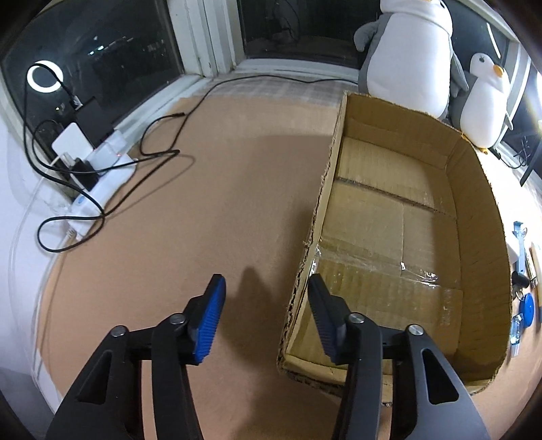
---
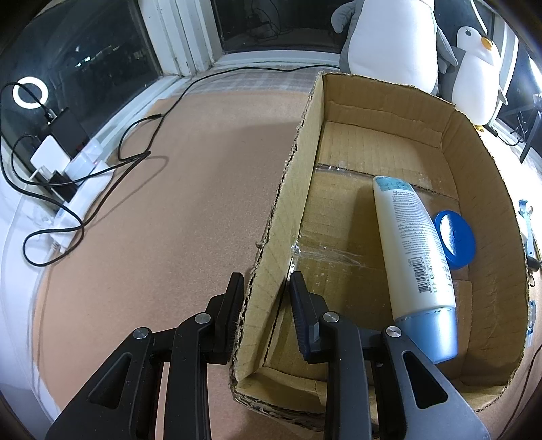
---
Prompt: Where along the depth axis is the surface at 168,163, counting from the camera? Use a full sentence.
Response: The camera sees the surface at 168,163 at a depth of 209 millimetres.

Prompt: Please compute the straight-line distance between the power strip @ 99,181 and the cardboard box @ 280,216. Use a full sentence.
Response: In the real scene, the power strip @ 99,181 and the cardboard box @ 280,216 are separated by 242 millimetres, point to point.

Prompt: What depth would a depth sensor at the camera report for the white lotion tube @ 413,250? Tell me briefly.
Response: The white lotion tube @ 413,250 sits 97 millimetres from the camera.

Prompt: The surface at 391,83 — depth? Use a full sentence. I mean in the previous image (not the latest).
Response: The distance from the camera to the surface at 391,83 is 228 millimetres.

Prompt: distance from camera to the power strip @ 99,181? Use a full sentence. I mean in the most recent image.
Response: Seen from the camera, the power strip @ 99,181 lies at a depth of 195 millimetres.

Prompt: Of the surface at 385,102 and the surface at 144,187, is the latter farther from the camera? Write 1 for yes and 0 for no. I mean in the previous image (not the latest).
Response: 1

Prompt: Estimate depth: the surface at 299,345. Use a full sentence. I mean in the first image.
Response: The estimated depth of the surface at 299,345 from the camera is 125 millimetres.

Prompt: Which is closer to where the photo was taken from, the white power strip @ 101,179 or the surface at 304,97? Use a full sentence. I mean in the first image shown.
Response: Between the surface at 304,97 and the white power strip @ 101,179, the nearer to the camera turns out to be the white power strip @ 101,179.

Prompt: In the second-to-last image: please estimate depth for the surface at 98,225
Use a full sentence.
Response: The camera is separated from the surface at 98,225 by 193 millimetres.

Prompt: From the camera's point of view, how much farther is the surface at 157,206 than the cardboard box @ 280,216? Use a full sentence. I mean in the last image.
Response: The distance from the camera to the surface at 157,206 exceeds that to the cardboard box @ 280,216 by 83 millimetres.

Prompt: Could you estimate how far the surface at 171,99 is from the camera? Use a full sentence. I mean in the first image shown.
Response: The range from the camera to the surface at 171,99 is 333 millimetres.

